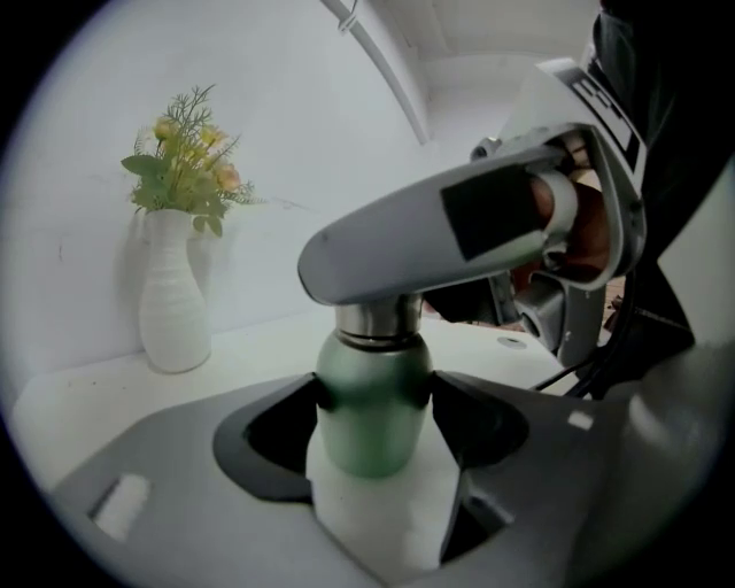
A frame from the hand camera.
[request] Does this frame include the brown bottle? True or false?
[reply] False
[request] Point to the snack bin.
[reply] Can't see any snack bin
